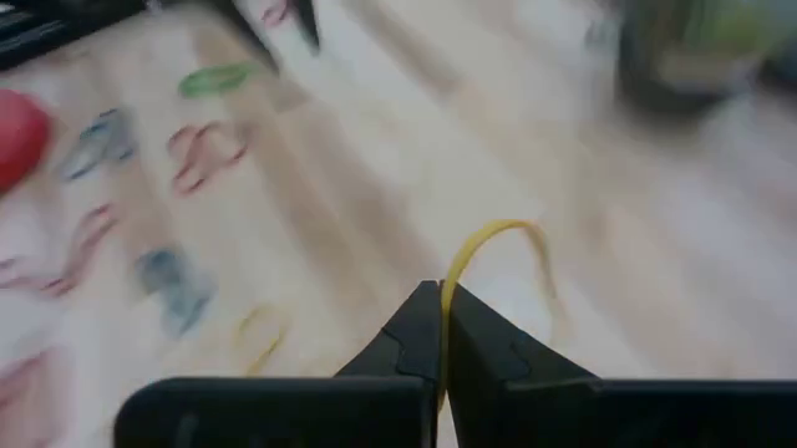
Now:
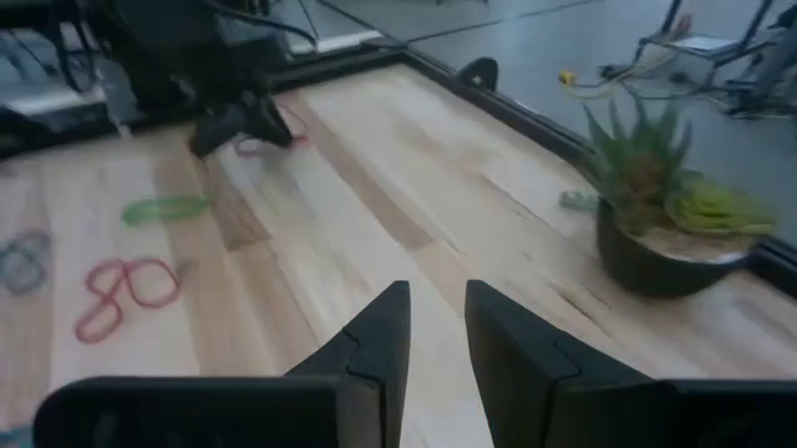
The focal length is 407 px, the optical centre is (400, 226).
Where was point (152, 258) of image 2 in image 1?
[215, 123]
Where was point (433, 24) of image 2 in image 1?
out of view
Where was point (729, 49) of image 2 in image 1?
out of view
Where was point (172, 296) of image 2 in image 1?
[241, 155]
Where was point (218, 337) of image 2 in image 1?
[286, 184]
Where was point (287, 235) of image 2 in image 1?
[327, 94]
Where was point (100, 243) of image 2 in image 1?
[168, 115]
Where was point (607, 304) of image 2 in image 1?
[621, 134]
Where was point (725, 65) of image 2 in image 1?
out of view
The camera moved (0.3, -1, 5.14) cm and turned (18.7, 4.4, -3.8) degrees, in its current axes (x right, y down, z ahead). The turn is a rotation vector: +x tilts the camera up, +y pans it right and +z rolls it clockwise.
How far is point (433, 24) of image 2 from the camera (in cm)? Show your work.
In image 1: out of view, so can't triangulate
Estimated depth ≈ 348.7 cm
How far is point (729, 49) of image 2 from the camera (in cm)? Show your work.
In image 1: out of view, so can't triangulate
Estimated depth ≈ 252.1 cm
